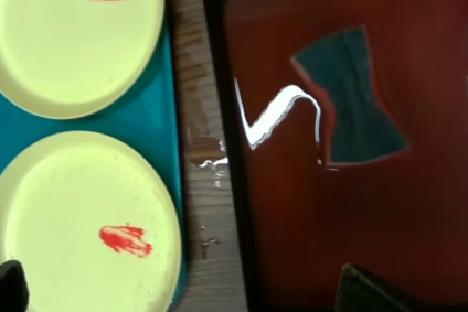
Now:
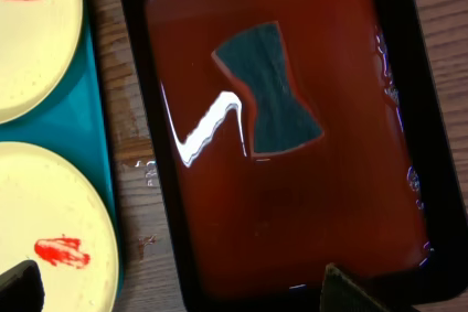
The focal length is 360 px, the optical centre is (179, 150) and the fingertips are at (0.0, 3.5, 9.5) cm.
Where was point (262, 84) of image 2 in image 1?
[344, 91]
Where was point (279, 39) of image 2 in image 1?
[366, 44]
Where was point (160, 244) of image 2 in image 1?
[224, 246]
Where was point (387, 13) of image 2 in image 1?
out of view
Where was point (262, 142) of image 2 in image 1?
[339, 151]
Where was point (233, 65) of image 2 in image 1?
[313, 70]
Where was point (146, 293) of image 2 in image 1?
[206, 294]
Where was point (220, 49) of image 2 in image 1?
[300, 53]
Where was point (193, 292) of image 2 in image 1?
[256, 297]
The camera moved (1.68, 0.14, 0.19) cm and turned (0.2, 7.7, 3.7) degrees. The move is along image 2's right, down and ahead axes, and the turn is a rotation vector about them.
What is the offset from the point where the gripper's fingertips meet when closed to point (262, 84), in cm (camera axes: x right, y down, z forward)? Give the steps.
In image 1: (344, 91)
Lens distortion: small
With the camera's turn undone = (344, 91) rotated by (-0.2, -7.7, -3.7) degrees = (285, 87)
Disparity in x = 285 - 262 = 23 px
Pixels from centre = 285 - 179 = 106 px
Depth = (focal length · move right - pixels from centre · move ahead) / disparity = (360 · 1.68 - 106 · 0.19) / 23 = (604.8 - 20.14) / 23 = 584.66 / 23 = 25.4 cm
Right of the camera = (x - centre x) · depth / focal length = (262 - 179) · 25.4 / 360 = 5.9 cm
Down from the camera = (y - centre y) · depth / focal length = (84 - 150) · 25.4 / 360 = -4.7 cm
Offset = (right, down, depth) - fingertips = (5.9, -4.7, 25.4) - (0.0, 3.5, 9.5) = (5.9, -8.2, 15.9) cm
If I closed now, would that point be between the fingertips? no
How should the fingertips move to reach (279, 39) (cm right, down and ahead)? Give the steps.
In image 1: (366, 44)
Lens distortion: small
With the camera's turn undone = (366, 44) rotated by (-0.2, -7.7, -3.7) degrees = (302, 42)
Disparity in x = 302 - 279 = 23 px
Pixels from centre = 302 - 179 = 123 px
Depth = (focal length · move right - pixels from centre · move ahead) / disparity = (360 · 1.68 - 123 · 0.19) / 23 = (604.8 - 23.37) / 23 = 581.43 / 23 = 25.3 cm
Right of the camera = (x - centre x) · depth / focal length = (279 - 179) · 25.3 / 360 = 7.0 cm
Down from the camera = (y - centre y) · depth / focal length = (39 - 150) · 25.3 / 360 = -7.8 cm
Offset = (right, down, depth) - fingertips = (7.0, -7.8, 25.3) - (0.0, 3.5, 9.5) = (7.0, -11.3, 15.8) cm
If I closed now, would that point be between the fingertips? no
